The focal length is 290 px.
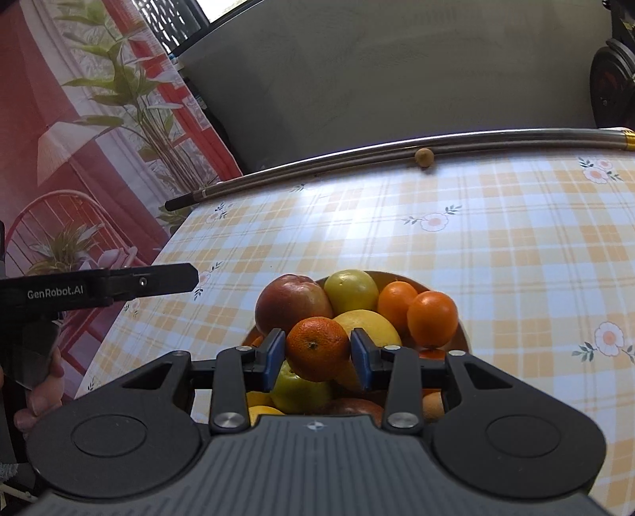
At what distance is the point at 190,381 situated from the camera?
0.082 metres

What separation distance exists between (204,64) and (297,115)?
2.112 feet

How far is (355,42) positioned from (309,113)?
0.471 m

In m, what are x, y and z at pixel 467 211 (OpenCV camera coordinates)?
(0.168, -0.055, 0.293)

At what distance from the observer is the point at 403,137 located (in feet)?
4.478

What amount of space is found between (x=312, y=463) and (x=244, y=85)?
1.727 metres

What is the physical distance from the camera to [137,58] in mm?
679

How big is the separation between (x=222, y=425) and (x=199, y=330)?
0.315 metres

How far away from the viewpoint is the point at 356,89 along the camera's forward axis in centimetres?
124.8

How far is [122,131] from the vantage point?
71.8cm

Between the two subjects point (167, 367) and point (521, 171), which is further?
point (521, 171)

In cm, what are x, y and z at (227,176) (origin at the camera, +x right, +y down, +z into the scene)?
(-33.1, -32.3, 104.9)

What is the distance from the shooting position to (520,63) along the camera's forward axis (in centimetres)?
82.8

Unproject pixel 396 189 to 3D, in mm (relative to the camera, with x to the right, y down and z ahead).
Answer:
(107, -96, 373)

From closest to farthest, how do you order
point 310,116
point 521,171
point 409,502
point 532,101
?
point 409,502 → point 521,171 → point 532,101 → point 310,116

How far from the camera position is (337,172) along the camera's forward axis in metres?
0.469

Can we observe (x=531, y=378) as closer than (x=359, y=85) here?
Yes

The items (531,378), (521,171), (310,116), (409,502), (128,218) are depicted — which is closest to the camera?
(409,502)

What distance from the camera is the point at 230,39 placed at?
1185 millimetres

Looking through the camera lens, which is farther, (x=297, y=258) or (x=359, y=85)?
(x=359, y=85)

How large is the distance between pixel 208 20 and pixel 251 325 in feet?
5.991

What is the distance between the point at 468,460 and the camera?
1.60 inches

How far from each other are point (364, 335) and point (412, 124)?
1.446 m
